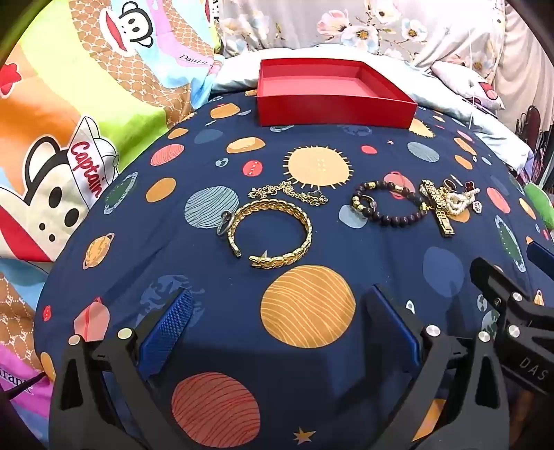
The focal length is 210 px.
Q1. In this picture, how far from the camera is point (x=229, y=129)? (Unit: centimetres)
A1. 27.9 centimeters or so.

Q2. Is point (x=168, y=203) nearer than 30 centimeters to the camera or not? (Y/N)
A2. Y

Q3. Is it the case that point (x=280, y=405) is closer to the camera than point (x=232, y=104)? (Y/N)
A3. Y

